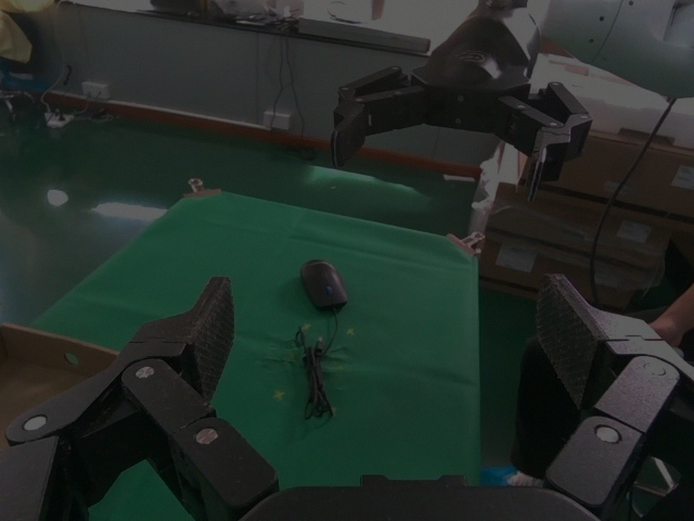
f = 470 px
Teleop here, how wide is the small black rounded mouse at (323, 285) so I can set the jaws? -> ~2.3 inches
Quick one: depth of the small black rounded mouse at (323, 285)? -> ~28.2 inches
